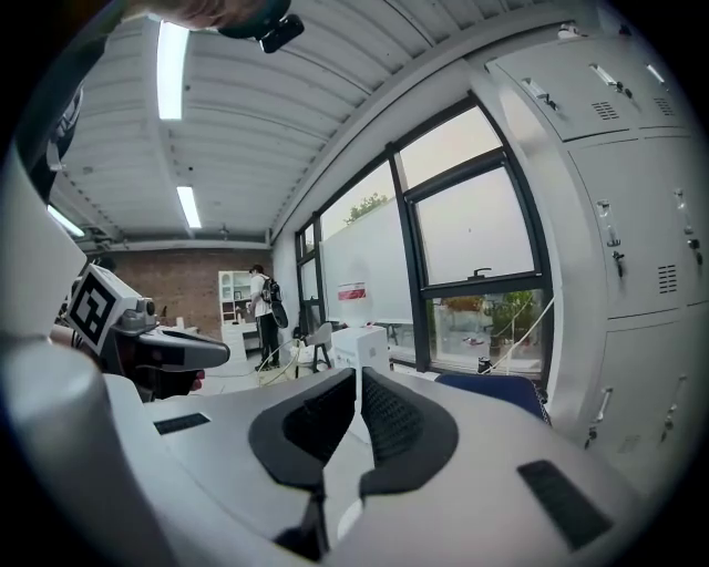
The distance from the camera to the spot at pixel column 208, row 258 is 308.8 centimetres.
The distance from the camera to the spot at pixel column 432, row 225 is 128.0 centimetres.
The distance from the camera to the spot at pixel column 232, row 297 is 324.2 centimetres.
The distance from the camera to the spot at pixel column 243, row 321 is 330.8 centimetres.
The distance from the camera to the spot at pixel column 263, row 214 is 304.8 centimetres.
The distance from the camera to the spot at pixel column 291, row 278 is 347.4 centimetres.
